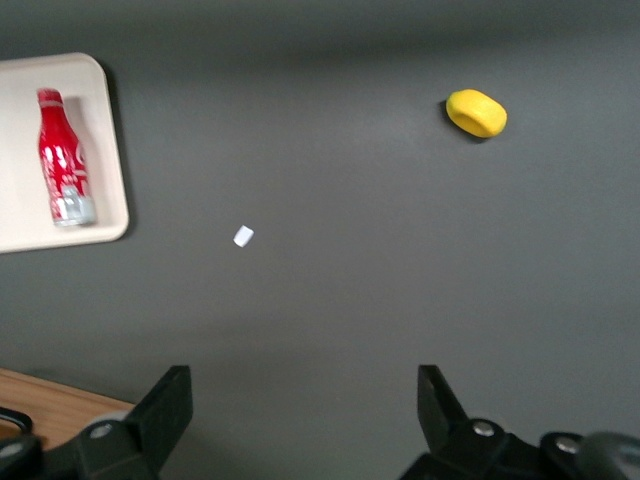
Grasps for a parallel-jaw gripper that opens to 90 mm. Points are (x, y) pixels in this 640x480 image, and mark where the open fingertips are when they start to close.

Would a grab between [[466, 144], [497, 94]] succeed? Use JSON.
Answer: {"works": true}

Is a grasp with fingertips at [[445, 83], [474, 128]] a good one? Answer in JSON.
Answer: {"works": false, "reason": "finger_hits_object"}

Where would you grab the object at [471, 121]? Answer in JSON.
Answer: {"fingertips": [[476, 86], [476, 145]]}

